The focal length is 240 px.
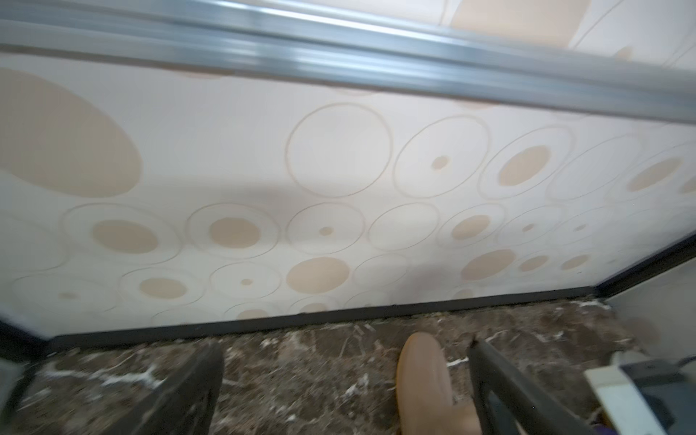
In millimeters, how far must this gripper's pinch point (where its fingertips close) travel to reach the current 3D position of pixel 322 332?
375

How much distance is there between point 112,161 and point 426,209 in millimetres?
328

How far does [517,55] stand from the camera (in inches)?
6.17

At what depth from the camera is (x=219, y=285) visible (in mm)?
368

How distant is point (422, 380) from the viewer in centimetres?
37.1

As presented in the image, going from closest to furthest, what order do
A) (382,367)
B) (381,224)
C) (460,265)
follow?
(381,224), (382,367), (460,265)

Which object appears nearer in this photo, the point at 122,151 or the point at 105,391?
the point at 122,151

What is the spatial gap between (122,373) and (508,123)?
58.5 cm

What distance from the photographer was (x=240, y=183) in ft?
0.798

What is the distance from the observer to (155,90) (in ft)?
0.560

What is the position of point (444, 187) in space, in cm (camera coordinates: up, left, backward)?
(3.3, -12.2, -29.9)

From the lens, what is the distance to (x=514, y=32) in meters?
0.178

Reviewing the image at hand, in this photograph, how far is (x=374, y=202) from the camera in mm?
297

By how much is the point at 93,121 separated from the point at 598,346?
86.3cm

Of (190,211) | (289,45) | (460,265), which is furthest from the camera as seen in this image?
(460,265)

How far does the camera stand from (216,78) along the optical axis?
6.76 inches

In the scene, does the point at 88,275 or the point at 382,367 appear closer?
the point at 88,275

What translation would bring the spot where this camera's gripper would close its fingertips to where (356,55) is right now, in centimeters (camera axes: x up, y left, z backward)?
(14.4, -0.7, -5.6)

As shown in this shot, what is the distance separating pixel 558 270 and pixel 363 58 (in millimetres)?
651

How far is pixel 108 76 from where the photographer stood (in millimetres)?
160

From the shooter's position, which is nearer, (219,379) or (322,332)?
(219,379)

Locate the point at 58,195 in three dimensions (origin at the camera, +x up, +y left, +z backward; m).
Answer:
(0.018, 0.255, -0.216)

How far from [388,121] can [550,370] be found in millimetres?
562

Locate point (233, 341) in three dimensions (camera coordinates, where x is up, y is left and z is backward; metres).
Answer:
(-0.194, 0.186, -0.405)

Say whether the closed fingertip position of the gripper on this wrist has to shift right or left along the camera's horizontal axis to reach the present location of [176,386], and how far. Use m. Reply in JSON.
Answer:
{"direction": "left", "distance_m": 0.049}

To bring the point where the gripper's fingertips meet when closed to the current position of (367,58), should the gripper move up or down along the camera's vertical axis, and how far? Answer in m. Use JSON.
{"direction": "up", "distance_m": 0.144}

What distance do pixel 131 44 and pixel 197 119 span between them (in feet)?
0.213
